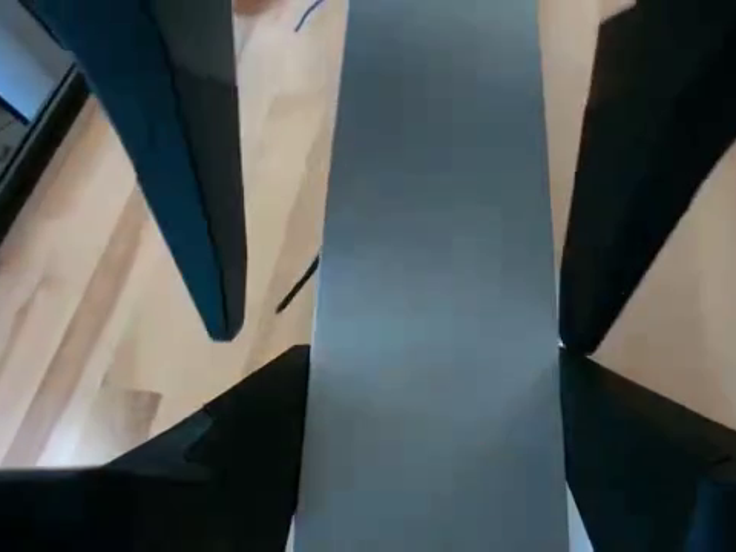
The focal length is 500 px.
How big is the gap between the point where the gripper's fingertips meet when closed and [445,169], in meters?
0.04

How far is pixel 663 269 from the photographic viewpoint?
25.4 centimetres

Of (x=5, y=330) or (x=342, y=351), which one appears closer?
(x=342, y=351)

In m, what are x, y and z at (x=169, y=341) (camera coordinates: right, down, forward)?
(-0.127, 0.042, 0.322)

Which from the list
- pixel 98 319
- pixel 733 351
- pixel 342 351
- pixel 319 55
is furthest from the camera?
pixel 319 55

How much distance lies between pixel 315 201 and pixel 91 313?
176mm

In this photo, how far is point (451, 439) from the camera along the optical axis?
0.10m

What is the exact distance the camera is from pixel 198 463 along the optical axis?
0.06 meters

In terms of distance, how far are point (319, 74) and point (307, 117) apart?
4.6 centimetres

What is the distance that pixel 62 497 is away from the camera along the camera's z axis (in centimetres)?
3.5

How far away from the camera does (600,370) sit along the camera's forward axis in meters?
0.09

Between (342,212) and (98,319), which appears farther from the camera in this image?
(98,319)

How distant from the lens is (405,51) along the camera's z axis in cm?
11.9

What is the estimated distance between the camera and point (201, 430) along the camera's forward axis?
0.223ft

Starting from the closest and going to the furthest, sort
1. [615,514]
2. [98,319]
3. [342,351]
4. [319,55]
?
[615,514] < [342,351] < [98,319] < [319,55]

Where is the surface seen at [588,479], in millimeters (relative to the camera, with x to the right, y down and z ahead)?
(38, 35, 83)

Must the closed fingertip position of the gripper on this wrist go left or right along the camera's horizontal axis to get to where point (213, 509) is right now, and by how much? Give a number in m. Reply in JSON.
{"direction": "left", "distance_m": 0.031}

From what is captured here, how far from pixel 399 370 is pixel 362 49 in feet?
0.25

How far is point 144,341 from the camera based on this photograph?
32.7cm

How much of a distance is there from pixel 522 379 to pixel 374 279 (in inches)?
1.45

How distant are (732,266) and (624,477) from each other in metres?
0.23

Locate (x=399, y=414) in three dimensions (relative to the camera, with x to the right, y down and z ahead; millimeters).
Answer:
(6, 28, 98)

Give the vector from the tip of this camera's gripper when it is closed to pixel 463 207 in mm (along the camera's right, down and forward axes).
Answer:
(8, -35, 2)

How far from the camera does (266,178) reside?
0.36 meters

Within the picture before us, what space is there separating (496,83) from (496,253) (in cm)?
4.1

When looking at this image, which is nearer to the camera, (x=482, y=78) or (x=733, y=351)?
(x=482, y=78)

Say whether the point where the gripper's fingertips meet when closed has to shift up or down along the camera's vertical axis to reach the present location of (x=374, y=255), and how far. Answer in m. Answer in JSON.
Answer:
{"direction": "up", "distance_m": 0.024}
